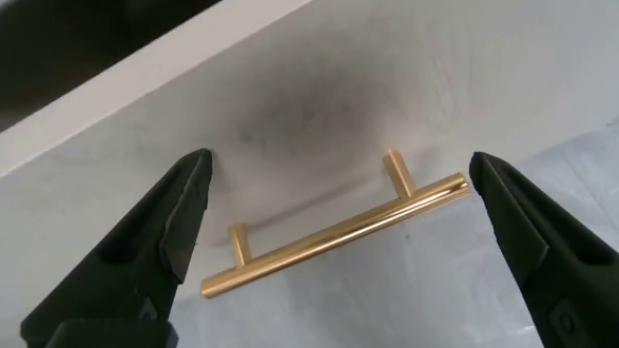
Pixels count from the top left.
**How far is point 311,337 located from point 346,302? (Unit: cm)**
8.4 cm

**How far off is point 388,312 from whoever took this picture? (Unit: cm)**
54.6 cm

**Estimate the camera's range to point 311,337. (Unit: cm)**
57.8 cm

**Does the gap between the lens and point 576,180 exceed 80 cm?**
Nope

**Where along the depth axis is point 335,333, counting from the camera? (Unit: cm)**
56.6 cm

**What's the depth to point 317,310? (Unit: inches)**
23.2 in

